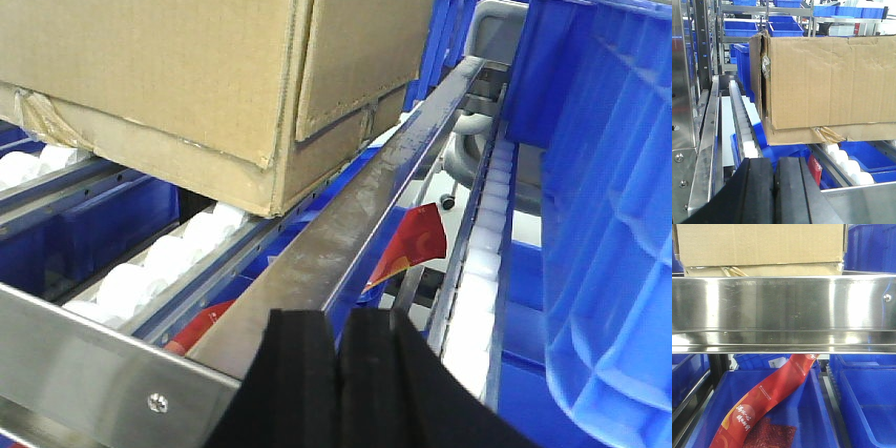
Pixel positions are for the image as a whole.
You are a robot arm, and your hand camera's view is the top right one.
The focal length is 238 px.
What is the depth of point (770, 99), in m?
0.404
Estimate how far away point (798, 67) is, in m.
0.395
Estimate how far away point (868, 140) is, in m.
0.455
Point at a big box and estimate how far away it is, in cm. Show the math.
Position in the image: (843, 80)
Opposite edges: (839, 38), (839, 140)
Size in pixels = 140 - 38 = 102 px
Actual size ≈ 18.2 cm
Distance = focal length × actual size / size in pixels = 238 × 18.2 / 102 = 42.5 cm
